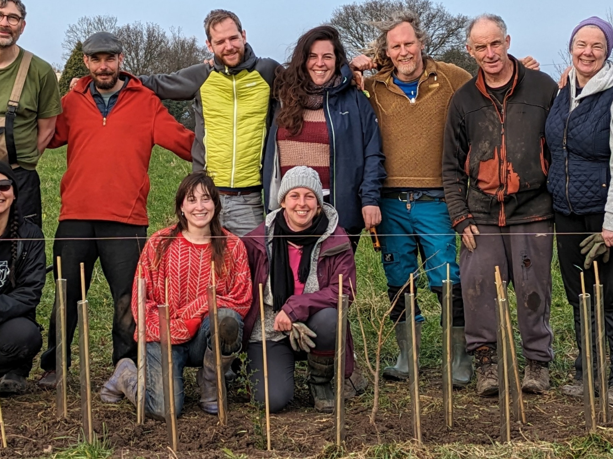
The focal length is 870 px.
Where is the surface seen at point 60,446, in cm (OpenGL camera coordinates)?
(-109, -97, -391)

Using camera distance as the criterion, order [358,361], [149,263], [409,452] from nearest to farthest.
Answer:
[409,452], [149,263], [358,361]

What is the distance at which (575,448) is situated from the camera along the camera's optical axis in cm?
370

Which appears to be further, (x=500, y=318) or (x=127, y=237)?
(x=127, y=237)

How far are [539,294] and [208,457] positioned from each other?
2.06 meters

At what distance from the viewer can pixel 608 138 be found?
14.2 feet

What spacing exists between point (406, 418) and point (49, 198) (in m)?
8.86

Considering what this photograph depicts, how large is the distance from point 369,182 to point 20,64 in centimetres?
208

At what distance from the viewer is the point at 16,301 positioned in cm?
464

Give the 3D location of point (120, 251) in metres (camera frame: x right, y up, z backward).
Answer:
(-1.08, -0.13, -5.07)

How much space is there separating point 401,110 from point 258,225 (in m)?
1.05

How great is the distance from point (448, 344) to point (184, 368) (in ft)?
6.55

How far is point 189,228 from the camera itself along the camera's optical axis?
4.56 meters

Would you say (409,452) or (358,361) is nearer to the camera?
(409,452)

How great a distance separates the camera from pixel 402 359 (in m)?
5.13

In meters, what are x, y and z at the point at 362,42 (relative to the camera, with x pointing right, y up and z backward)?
(2.02, 6.77, -31.51)

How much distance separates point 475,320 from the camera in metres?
4.85

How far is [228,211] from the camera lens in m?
5.08

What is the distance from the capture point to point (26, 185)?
16.4ft

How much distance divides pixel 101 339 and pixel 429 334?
226 centimetres

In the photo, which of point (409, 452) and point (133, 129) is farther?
point (133, 129)

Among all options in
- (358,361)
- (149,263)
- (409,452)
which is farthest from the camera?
(358,361)

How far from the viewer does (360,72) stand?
512 cm
